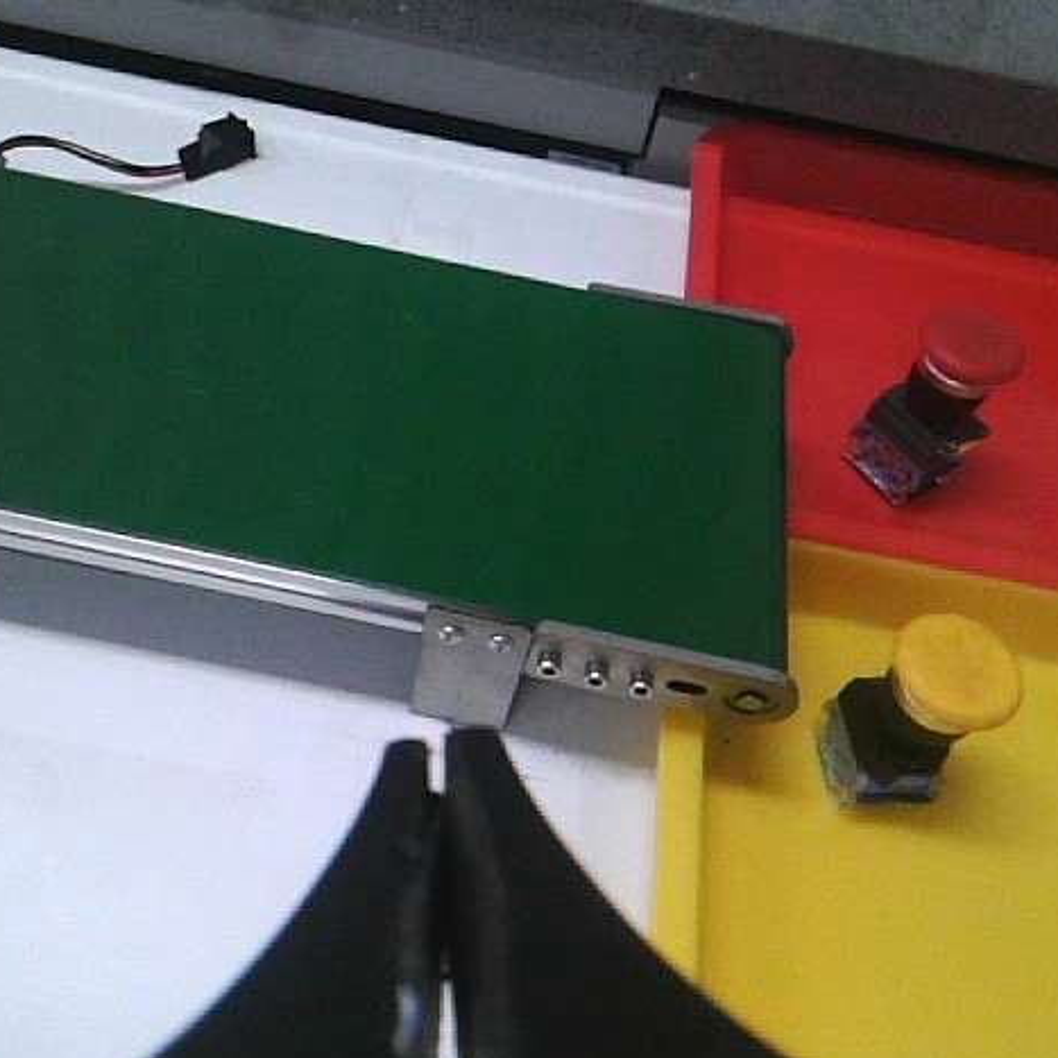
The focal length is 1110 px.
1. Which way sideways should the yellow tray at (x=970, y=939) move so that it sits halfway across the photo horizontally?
left
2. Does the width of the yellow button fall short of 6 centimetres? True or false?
true
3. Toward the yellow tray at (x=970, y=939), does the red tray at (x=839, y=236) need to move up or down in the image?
down
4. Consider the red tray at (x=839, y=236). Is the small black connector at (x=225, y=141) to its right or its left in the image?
left
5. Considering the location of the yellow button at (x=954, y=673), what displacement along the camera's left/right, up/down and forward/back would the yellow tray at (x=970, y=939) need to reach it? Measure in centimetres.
left by 1.8 centimetres; up by 8.8 centimetres; back by 2.8 centimetres
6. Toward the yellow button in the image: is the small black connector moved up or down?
down
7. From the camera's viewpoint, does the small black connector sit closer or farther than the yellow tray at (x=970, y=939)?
farther
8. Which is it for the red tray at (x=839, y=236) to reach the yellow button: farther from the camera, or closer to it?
closer
